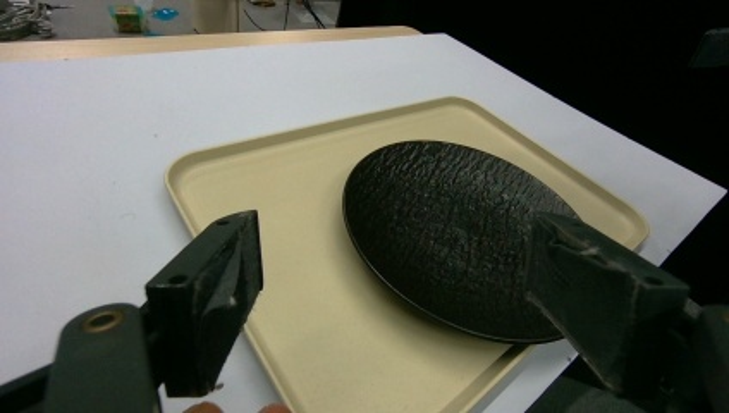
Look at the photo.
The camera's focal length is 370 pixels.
The camera's distance to the tray seen at (284, 224) comes out to 11.2 in.
The camera sees the plate seen at (456, 233) at a depth of 11.8 in.
Along the camera's viewing axis, pixel (435, 296) is 9.5 in out.
Pixel (143, 159) is at a depth of 12.0 in.
Pixel (404, 317) lies at roughly 9.8 in from the camera.
Weighing pixel (535, 107) against pixel (239, 26) for camera distance, the nearer is pixel (535, 107).
